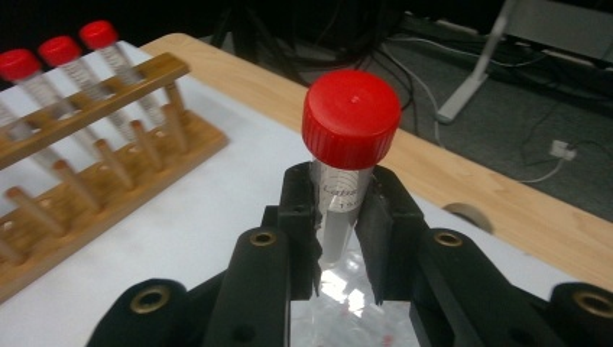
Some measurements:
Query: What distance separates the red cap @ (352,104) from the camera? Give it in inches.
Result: 2.1
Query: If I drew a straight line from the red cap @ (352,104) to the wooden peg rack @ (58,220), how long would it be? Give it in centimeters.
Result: 28.2
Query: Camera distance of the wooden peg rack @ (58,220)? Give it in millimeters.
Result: 245
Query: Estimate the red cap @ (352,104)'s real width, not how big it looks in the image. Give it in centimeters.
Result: 1.6
